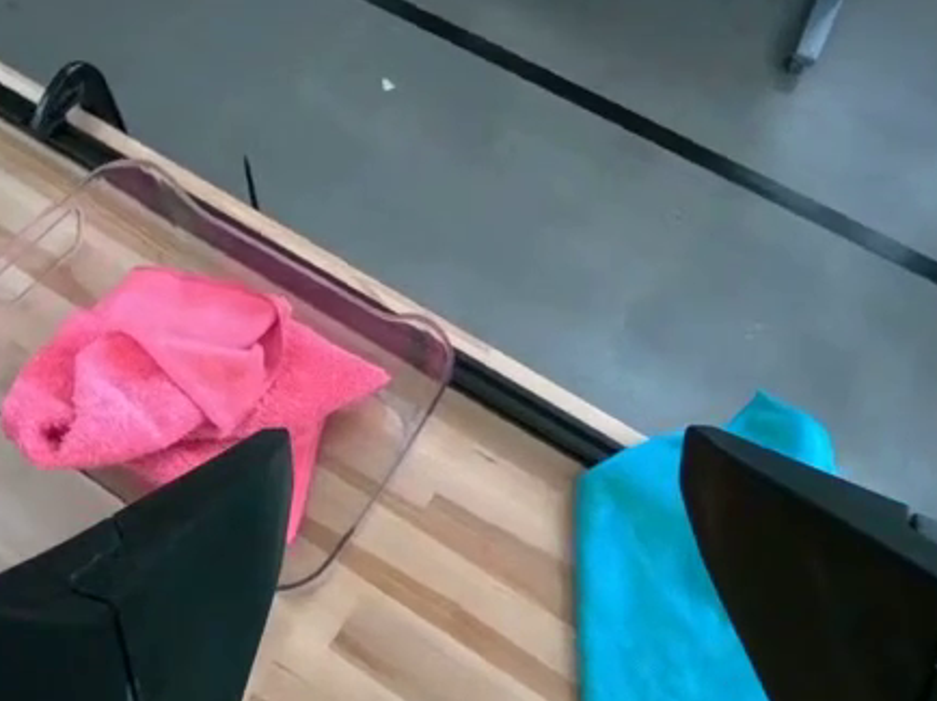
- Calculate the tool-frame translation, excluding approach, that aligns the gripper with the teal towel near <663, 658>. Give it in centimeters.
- Right by 13.0 cm and down by 27.1 cm.
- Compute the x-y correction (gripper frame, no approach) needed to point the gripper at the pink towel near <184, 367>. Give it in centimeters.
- Left by 15.4 cm and down by 10.5 cm.
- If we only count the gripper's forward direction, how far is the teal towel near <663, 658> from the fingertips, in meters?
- 0.228 m.
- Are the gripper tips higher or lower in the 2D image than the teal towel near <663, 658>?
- Higher.
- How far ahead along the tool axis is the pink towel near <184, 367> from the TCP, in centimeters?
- 28.3 cm.
